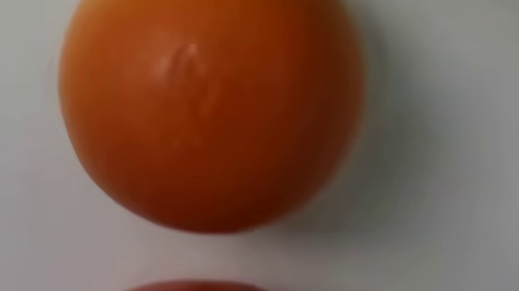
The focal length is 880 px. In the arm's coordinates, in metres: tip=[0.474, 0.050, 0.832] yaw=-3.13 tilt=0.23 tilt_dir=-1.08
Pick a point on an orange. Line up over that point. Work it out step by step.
Orange: at (211, 77)
Going straight down, the gripper lands at: (196, 124)
Error right in the picture ≈ 0.002 m
Error up in the picture ≈ 0.009 m
Picture right, in the arm's axes = (cos(yaw), sin(yaw)) = (cos(-3.13), sin(-3.13)) = (-1.000, -0.012)
Picture up, in the arm's axes = (-sin(yaw), cos(yaw)) = (0.012, -1.000)
Move = error right × picture right + error up × picture up = 0.002 × (-1.000, -0.012) + 0.009 × (0.012, -1.000) = (-0.002, -0.009) m
Target = tip + move = (0.474, 0.050) + (-0.002, -0.009) = (0.472, 0.041) m
Length of the move = √((-0.002)² + (-0.009)²) = 0.009 m
Lined up before moving (within 0.02 m)? 0.009 < 0.02, so yes
